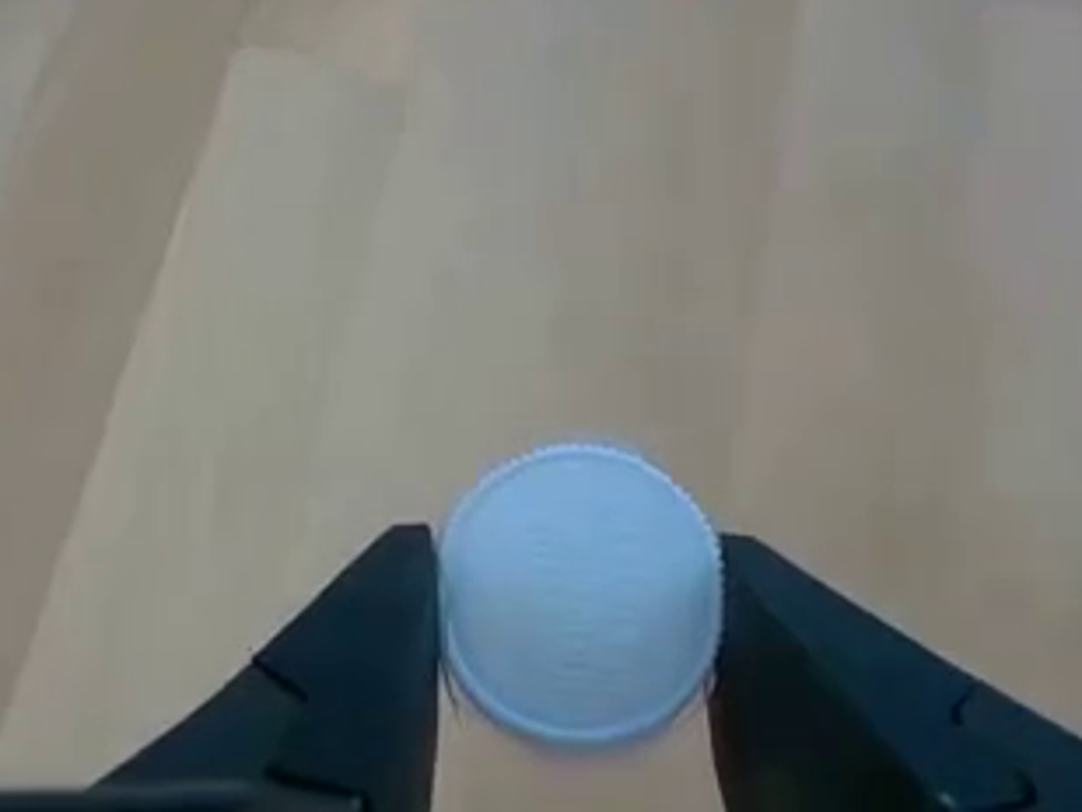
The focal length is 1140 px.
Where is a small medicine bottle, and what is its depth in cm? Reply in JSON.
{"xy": [579, 589], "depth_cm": 10.0}
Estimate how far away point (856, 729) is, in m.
0.07
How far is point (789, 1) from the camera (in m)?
0.30
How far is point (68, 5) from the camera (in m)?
0.30
